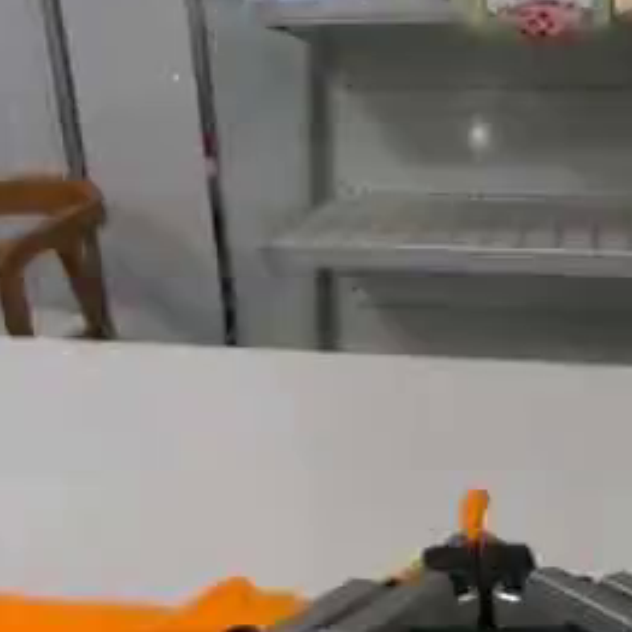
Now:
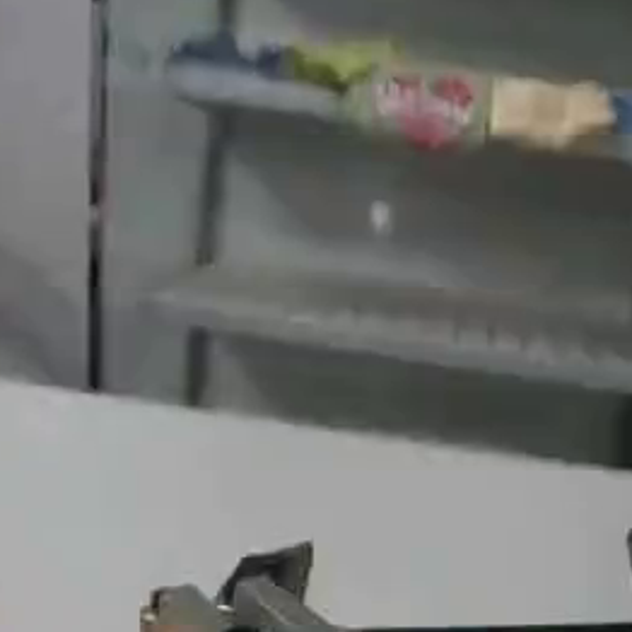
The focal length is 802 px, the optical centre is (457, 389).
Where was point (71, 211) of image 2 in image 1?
[189, 167]
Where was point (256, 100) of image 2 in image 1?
[355, 16]
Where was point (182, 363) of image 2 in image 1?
[312, 306]
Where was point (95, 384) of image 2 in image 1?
[231, 339]
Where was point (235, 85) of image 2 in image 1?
[331, 4]
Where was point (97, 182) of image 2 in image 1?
[209, 133]
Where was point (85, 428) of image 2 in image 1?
[236, 385]
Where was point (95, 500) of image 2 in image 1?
[259, 462]
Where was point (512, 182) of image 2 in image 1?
out of view
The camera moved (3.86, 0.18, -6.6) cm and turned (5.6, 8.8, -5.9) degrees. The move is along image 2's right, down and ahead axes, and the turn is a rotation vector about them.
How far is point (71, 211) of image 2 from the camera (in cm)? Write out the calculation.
Same point in image 1: (189, 167)
Lens distortion: small
With the camera's turn undone = (189, 167) rotated by (-5.6, -8.8, 5.9) degrees = (74, 205)
Parallax in y = 205 − 211 = -6 px, too small to triangulate
Estimated depth ≈ 186.2 cm
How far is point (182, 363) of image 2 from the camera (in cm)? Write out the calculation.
Same point in image 1: (312, 306)
Lens distortion: small
With the camera's turn undone = (312, 306) rotated by (-5.6, -8.8, 5.9) degrees = (187, 362)
Parallax in x = 187 − 182 = 5 px, too small to triangulate
Estimated depth ≈ 168.9 cm
